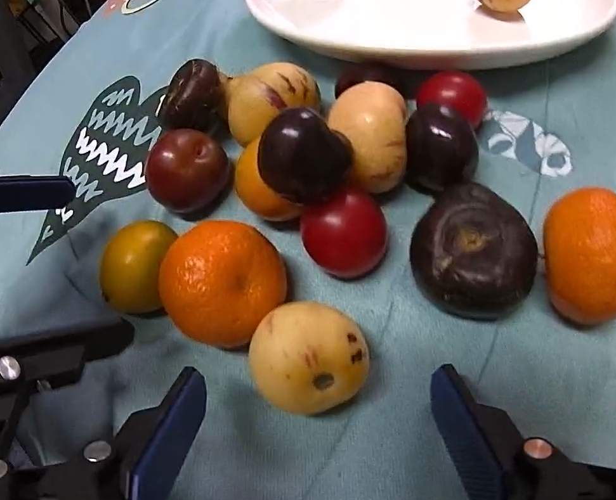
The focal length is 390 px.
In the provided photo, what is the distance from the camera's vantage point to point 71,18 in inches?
55.78

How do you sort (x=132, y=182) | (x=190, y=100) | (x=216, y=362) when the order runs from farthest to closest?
(x=132, y=182)
(x=190, y=100)
(x=216, y=362)

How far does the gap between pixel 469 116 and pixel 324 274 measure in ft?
0.293

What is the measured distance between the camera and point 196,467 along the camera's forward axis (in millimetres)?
130

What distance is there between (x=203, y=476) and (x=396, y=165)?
13.8 cm

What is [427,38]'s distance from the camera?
190 millimetres

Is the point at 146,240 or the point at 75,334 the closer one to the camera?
the point at 75,334

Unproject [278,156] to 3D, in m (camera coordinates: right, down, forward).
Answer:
(-0.009, -0.029, 0.117)

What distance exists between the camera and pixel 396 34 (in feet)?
0.649

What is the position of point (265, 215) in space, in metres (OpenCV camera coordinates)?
(-0.017, -0.014, 0.152)

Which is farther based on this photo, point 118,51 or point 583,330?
point 118,51

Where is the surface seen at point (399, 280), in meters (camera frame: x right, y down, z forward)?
(0.034, 0.011, 0.142)

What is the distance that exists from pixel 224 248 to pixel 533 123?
149 millimetres

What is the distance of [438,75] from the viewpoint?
15.2 cm

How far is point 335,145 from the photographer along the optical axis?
0.119 m

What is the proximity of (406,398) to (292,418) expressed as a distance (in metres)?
0.041

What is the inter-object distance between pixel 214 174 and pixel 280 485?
0.429 feet

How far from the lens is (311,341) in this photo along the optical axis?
0.111 m

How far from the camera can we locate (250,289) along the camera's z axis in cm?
12.8

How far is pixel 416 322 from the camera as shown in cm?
13.4

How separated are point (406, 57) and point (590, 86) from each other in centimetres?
10.6

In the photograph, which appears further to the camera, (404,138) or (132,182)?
(132,182)

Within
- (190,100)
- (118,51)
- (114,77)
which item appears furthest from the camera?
(118,51)
